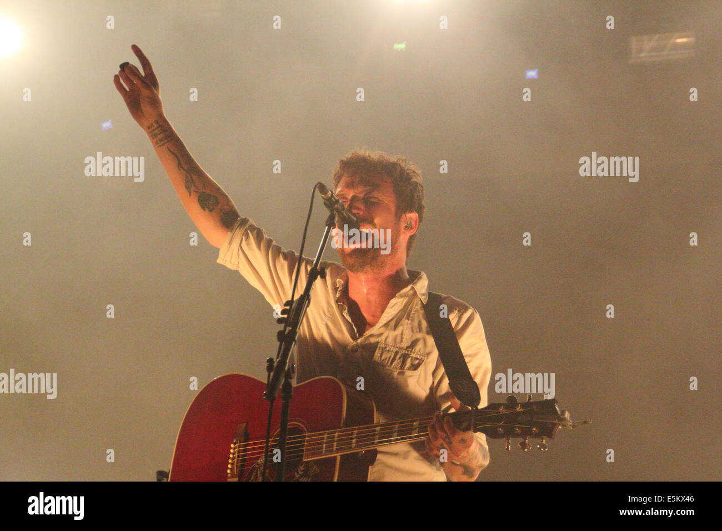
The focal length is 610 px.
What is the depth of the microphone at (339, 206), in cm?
303.3
